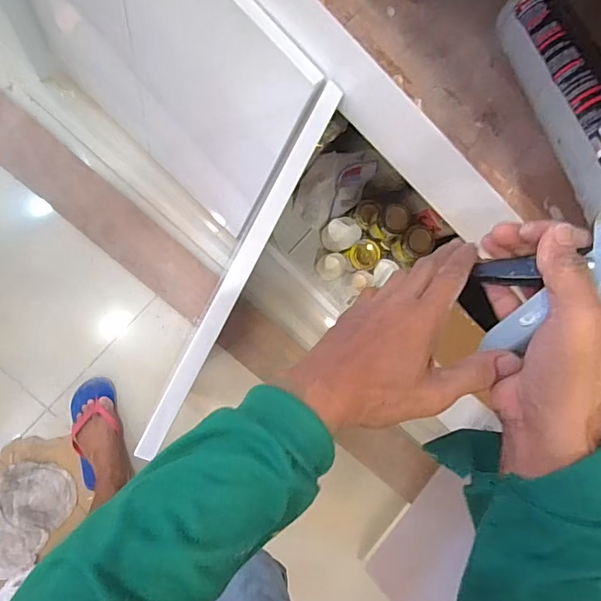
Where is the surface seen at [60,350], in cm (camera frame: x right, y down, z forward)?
(-61.6, 12.7, 111.2)

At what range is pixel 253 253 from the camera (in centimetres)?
45.8

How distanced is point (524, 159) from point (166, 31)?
948mm

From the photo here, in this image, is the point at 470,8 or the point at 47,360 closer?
the point at 470,8

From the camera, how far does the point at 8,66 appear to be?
1.079m

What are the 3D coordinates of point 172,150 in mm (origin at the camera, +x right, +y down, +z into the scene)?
(-326, -371, 1153)

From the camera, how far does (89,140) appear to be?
1083 mm

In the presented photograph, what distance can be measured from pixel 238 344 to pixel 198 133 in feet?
1.746

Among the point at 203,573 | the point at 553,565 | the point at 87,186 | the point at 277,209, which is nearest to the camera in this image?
the point at 203,573

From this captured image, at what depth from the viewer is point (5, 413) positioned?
41.08 inches

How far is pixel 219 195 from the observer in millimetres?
1218

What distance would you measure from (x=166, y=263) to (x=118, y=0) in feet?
1.959

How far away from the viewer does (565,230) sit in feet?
1.019

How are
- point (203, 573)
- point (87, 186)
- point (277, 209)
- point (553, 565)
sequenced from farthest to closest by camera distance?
point (87, 186), point (277, 209), point (553, 565), point (203, 573)

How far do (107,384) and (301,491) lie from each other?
0.942 meters

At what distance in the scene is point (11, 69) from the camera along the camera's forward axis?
107.9 cm

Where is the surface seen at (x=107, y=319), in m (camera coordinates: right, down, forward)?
(-0.510, 0.052, 1.158)

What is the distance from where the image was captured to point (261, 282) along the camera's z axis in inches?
45.70

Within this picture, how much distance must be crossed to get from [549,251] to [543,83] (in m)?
0.146

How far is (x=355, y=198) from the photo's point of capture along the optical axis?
1.131 m

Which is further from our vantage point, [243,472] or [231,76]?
[231,76]

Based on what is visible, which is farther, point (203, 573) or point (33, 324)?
point (33, 324)

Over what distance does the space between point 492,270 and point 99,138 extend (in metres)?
1.031
